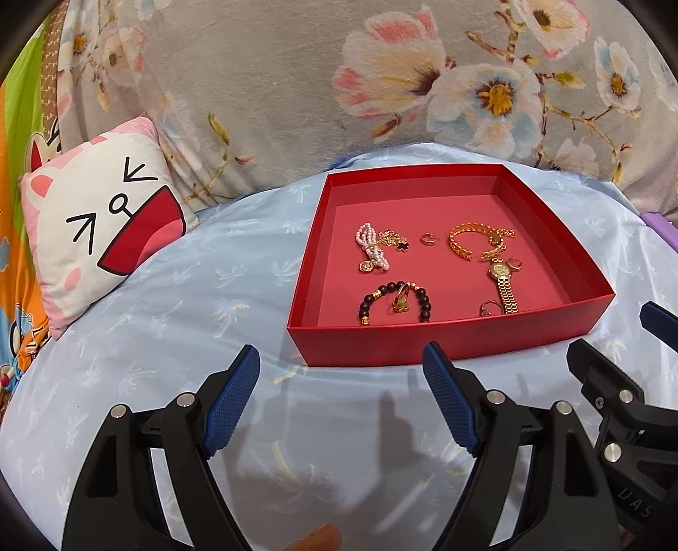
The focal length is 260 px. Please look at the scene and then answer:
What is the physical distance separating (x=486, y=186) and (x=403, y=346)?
0.915 ft

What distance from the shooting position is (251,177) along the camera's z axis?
1.483 ft

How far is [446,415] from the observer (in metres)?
0.08

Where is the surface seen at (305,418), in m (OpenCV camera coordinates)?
(-0.021, 0.090, 0.144)

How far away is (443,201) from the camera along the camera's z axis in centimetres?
31.3

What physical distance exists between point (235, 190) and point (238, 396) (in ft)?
1.55

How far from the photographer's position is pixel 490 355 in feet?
0.50

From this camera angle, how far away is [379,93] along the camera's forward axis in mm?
326

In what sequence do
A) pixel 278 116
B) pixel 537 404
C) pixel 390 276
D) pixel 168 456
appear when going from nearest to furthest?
pixel 168 456 < pixel 537 404 < pixel 390 276 < pixel 278 116

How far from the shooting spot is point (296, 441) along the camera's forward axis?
13.2 centimetres

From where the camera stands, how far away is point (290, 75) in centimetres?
31.2

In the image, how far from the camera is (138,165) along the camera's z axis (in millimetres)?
337

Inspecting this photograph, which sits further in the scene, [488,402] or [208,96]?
[208,96]

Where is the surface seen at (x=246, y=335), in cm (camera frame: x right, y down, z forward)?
(-8.0, 5.3, 21.1)

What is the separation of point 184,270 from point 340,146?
1.045ft

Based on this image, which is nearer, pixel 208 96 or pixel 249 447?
pixel 249 447

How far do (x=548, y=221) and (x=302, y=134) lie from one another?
38.4cm
